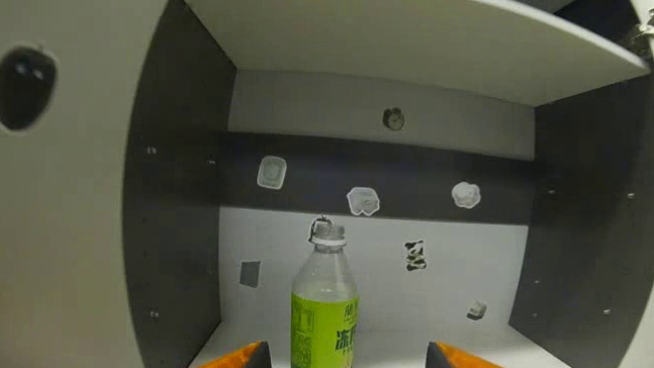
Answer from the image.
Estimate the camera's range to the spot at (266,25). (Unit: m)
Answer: 0.303 m
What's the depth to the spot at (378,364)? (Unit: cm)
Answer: 34.8 cm
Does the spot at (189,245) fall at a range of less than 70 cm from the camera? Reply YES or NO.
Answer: YES
